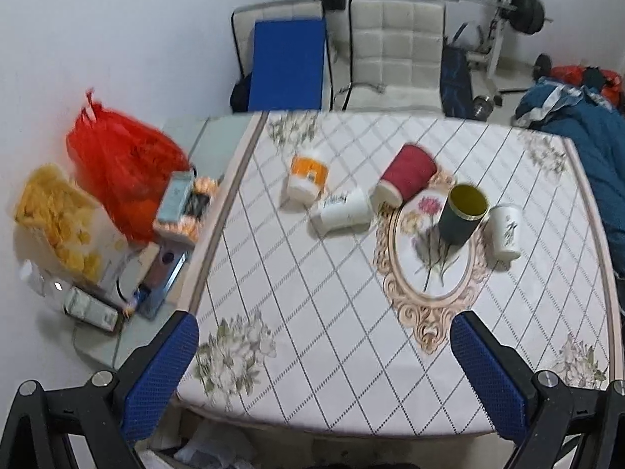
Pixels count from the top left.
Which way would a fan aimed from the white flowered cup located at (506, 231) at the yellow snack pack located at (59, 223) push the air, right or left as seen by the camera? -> left
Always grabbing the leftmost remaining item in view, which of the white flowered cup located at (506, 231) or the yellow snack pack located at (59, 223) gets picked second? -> the white flowered cup
